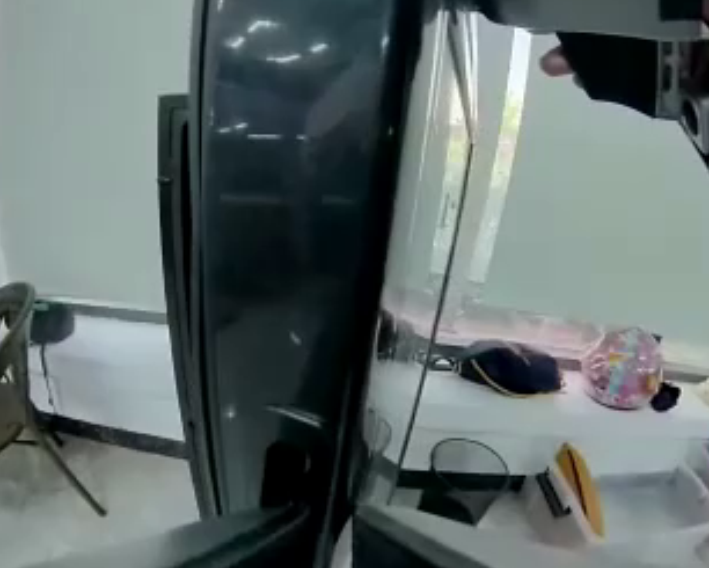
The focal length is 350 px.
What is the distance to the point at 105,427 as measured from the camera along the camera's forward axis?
3.191 feet

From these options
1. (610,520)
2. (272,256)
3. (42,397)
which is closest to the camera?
(272,256)

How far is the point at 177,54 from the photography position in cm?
81.6

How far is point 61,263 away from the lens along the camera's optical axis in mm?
1007

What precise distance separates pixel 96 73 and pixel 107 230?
1.587 ft

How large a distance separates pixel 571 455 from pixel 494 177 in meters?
0.837

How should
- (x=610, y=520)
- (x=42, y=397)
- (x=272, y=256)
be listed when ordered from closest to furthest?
(x=272, y=256), (x=610, y=520), (x=42, y=397)

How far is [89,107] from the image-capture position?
84.4 cm

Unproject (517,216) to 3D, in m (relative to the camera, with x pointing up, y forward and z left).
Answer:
(0.200, 0.966, -0.465)

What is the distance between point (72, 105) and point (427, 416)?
1.386 metres

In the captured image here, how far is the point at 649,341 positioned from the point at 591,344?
18.9cm

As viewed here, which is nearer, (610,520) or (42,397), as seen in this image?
(610,520)

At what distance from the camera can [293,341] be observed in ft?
0.289

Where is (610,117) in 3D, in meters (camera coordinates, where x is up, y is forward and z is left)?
(0.501, 0.869, -0.733)

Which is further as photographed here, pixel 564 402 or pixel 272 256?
pixel 564 402

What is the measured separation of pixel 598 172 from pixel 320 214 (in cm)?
115.1

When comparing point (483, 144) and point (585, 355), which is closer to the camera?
point (483, 144)

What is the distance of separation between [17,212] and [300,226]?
4.817ft

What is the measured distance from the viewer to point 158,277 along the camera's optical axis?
1.040 m

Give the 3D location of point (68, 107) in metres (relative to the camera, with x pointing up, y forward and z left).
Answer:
(0.572, 0.837, 0.847)

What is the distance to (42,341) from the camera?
914 mm

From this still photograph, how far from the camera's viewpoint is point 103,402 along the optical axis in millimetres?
939

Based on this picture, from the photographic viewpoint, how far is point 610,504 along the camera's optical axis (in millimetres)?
865
